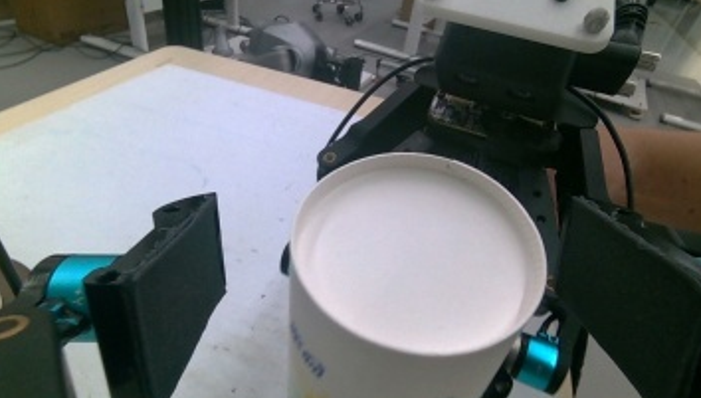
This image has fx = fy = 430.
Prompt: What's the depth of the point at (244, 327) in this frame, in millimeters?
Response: 269 millimeters.

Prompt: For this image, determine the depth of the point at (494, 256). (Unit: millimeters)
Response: Estimated at 98 millimeters.

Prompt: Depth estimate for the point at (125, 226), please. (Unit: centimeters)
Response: Approximately 33 centimeters.

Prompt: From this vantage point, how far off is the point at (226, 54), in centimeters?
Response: Its depth is about 219 centimeters.

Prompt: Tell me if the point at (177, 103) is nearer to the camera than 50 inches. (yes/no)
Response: yes

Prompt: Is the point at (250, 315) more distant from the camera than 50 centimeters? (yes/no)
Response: no

